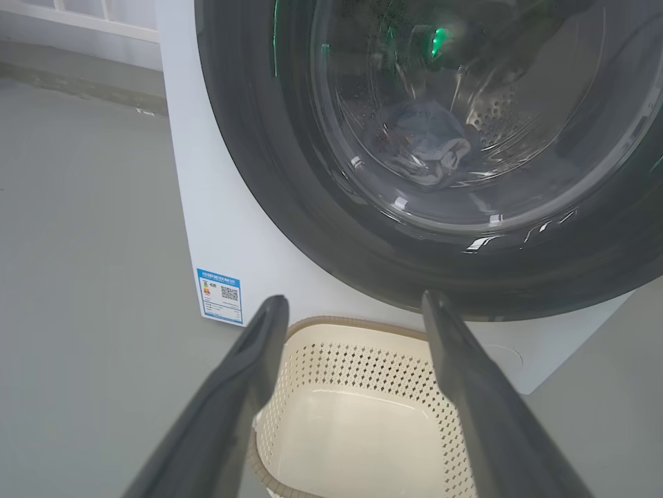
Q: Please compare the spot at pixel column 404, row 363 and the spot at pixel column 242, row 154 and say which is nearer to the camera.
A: The spot at pixel column 242, row 154.
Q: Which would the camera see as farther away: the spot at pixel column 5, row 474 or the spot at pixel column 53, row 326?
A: The spot at pixel column 53, row 326.
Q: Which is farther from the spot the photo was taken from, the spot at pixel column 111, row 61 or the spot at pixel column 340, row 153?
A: The spot at pixel column 111, row 61.
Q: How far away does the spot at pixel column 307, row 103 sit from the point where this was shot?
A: 34.5 centimetres.
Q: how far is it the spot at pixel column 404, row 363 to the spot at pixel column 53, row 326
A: 55.4 centimetres.
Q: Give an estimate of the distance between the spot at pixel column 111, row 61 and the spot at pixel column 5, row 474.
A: 129.4 centimetres.
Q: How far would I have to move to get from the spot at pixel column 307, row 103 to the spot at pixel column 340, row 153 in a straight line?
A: 6.2 centimetres.
